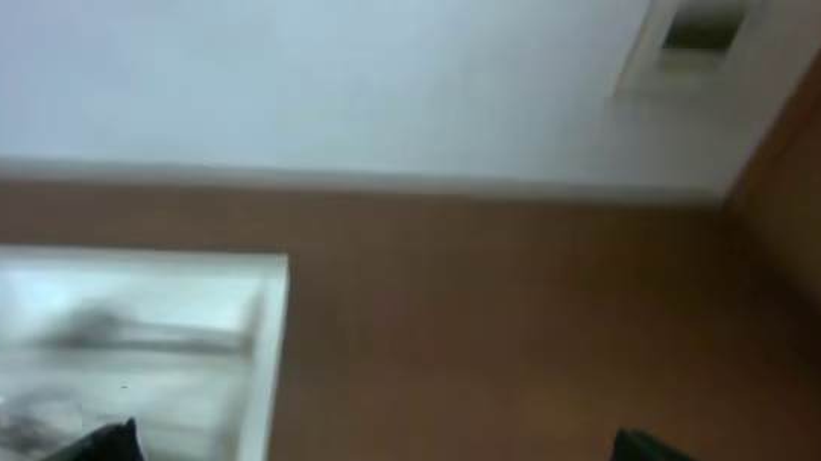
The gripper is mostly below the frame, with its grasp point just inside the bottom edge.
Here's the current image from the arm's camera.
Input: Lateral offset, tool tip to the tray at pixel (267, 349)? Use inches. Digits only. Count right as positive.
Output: -3.2
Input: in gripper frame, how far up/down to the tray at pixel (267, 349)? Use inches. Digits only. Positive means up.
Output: -5.9
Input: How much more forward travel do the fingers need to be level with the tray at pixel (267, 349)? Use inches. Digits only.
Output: 10.2
